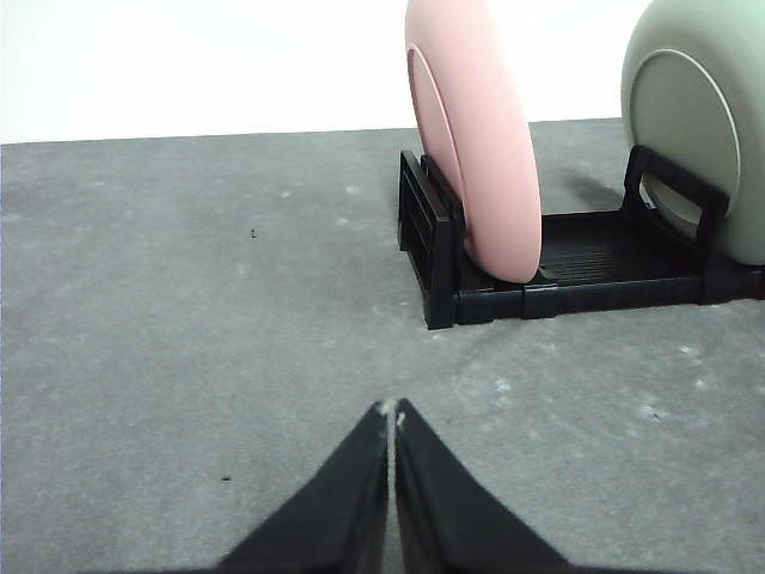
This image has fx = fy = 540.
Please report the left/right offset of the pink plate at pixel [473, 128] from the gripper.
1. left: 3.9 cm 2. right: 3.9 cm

2. right: 3.9 cm

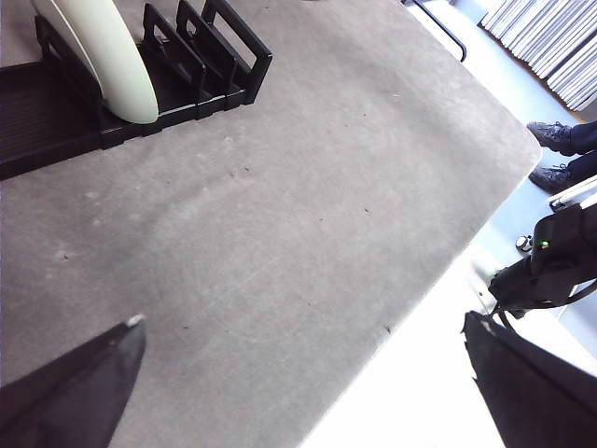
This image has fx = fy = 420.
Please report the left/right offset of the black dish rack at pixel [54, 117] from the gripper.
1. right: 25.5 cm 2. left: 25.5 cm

2. left: 25.5 cm

